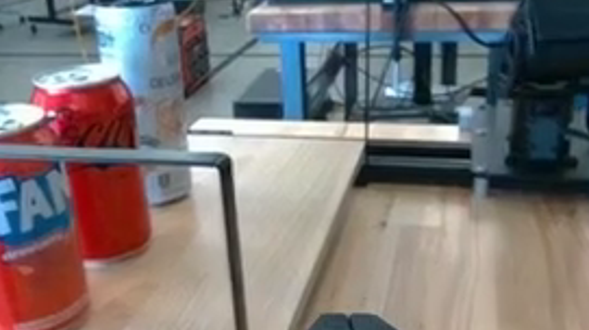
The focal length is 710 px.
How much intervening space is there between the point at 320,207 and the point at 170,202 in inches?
4.71

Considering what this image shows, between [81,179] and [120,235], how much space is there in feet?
0.16

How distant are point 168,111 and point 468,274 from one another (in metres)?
0.26

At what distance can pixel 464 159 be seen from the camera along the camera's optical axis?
2.339 ft

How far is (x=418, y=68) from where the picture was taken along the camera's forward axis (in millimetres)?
2589

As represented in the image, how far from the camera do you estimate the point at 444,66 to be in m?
3.00

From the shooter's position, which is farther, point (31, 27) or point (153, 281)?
point (31, 27)

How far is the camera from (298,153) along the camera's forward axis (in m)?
0.66

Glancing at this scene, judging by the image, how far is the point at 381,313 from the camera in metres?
0.48

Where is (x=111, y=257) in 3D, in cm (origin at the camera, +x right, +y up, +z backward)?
(-12.2, -6.2, -46.8)

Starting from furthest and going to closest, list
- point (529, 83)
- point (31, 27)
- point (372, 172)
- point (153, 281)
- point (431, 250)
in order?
point (31, 27), point (372, 172), point (529, 83), point (431, 250), point (153, 281)

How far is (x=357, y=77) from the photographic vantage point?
273.3 cm

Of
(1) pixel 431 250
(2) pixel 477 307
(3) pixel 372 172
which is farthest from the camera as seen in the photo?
(3) pixel 372 172

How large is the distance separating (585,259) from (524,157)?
0.15 m

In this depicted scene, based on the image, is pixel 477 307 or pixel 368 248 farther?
pixel 368 248

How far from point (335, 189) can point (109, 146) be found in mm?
202

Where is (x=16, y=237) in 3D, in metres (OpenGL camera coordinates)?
(-0.143, -0.038, -0.357)

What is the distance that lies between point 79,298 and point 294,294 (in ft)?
0.42

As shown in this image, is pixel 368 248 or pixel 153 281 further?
pixel 368 248

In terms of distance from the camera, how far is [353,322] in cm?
10.0

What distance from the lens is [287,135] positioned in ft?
2.55

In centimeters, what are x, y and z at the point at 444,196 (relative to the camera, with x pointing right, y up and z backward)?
(14.0, -3.0, -65.9)

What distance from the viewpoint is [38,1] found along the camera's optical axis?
17.752 ft
